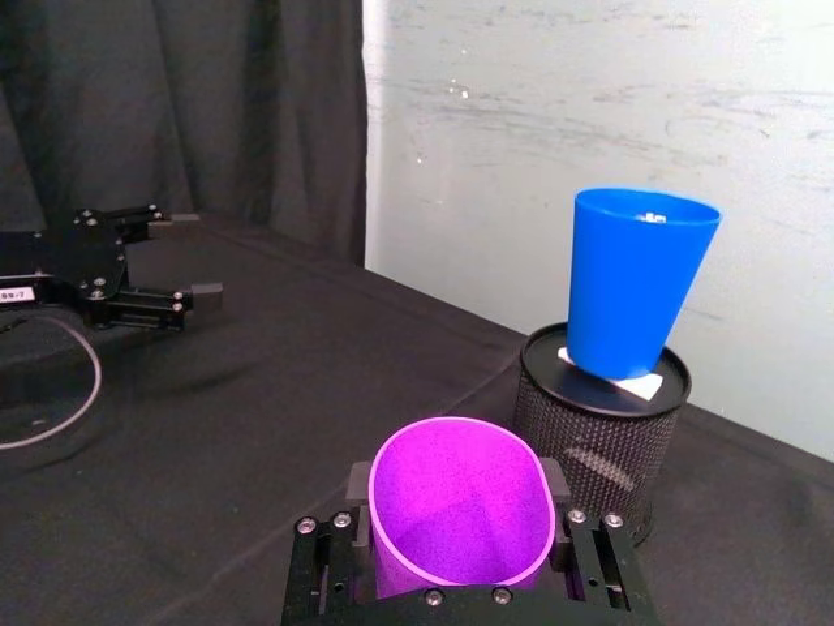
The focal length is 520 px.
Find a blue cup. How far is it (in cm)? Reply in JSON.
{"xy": [641, 241], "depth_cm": 21.0}
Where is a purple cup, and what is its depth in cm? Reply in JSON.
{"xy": [459, 494], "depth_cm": 16.9}
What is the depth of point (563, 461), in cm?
25.3
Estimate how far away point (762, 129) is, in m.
0.554
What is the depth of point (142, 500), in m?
0.291
